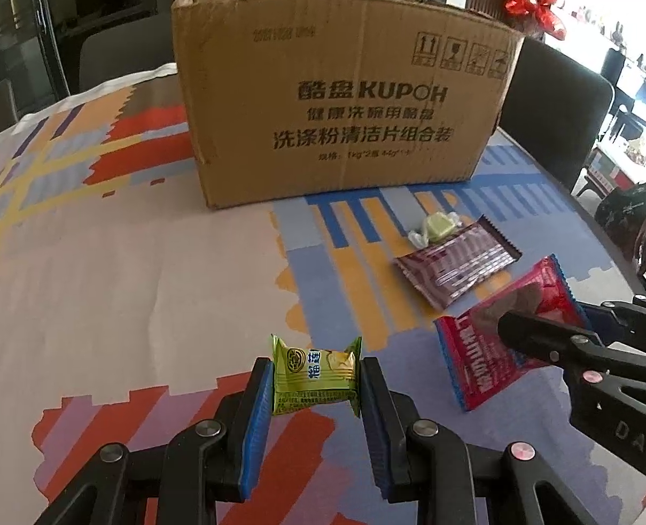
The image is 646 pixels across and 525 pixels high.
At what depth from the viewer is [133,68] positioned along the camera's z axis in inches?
21.90

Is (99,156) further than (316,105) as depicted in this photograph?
Yes

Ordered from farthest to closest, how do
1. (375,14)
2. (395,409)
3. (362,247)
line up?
(362,247), (375,14), (395,409)

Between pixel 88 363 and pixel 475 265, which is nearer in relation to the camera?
pixel 88 363

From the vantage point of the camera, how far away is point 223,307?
0.186m

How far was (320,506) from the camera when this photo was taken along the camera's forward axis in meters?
0.121

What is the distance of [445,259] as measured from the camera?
20.8 cm

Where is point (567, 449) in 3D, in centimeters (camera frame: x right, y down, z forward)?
(14.9, 10.8, 13.2)

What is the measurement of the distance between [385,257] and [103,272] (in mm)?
199

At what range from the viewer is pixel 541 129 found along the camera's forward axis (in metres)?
0.571

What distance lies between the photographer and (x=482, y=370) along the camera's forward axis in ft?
0.482

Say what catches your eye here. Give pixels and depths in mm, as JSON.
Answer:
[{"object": "small green snack packet", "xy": [314, 374], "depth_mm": 111}, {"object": "patterned tablecloth", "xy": [106, 269], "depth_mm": 199}, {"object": "large cardboard box", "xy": [347, 103], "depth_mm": 192}]

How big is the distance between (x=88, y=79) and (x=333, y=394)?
0.836m

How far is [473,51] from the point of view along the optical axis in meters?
0.171

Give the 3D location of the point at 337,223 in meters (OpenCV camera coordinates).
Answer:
(0.010, -0.028, 0.235)

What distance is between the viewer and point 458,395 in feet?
0.507

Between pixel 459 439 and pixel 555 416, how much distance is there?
143mm

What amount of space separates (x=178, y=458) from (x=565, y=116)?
804 millimetres
